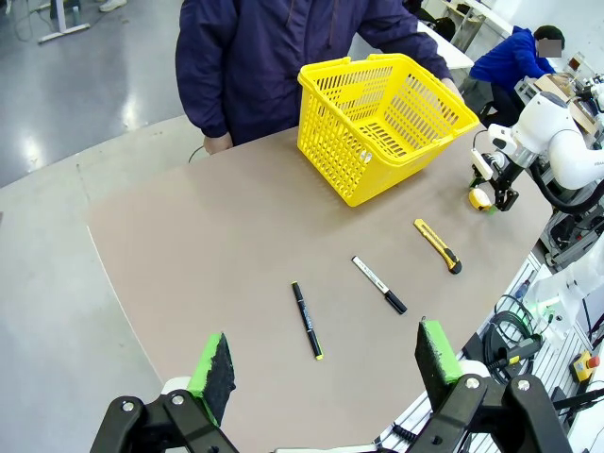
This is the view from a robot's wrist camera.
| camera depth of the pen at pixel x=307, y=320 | 53.3 cm. |
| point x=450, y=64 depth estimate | 131.8 cm. |
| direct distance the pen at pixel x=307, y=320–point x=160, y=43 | 261.7 cm. |
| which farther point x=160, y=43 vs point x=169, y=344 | Point x=160, y=43. |
